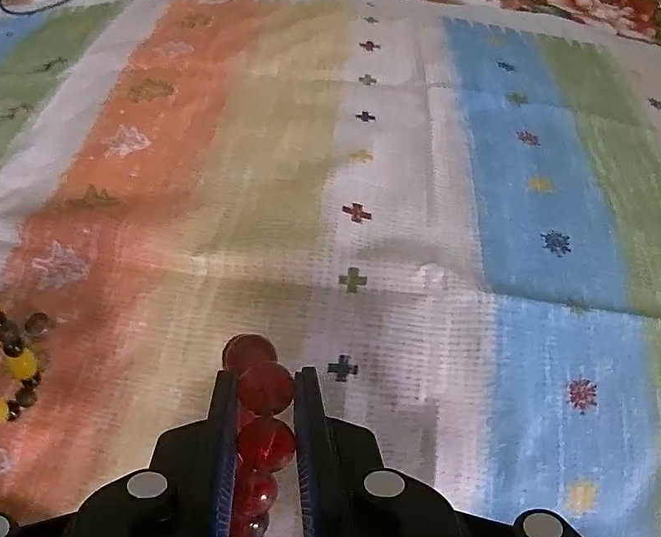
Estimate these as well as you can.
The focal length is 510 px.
Would you say the point at (533,59) sits under 69 centimeters away from the camera? (yes/no)

yes

Need the closer of the point at (533,116) and the point at (277,278) to the camera.

point at (277,278)

Estimate, in the real 3D scene, the distance from the point at (482,312) to the point at (533,59). (in centimetres) A rough figure will do. Number only.

35

